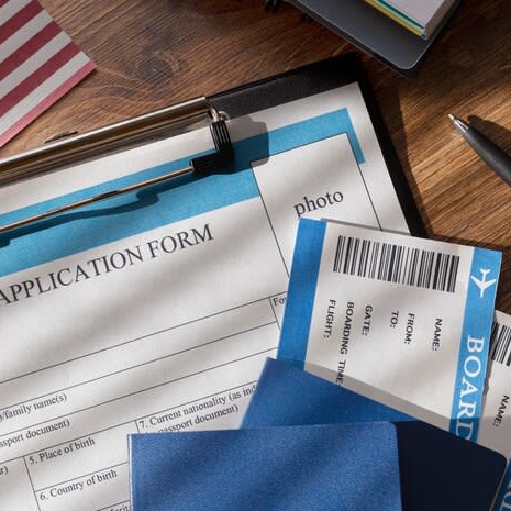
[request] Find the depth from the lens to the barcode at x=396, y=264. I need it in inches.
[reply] approx. 18.7 inches
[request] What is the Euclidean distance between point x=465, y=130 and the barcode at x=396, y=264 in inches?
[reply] approx. 2.2 inches
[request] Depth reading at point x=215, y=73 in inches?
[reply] approx. 19.2 inches
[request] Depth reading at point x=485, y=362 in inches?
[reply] approx. 18.4 inches
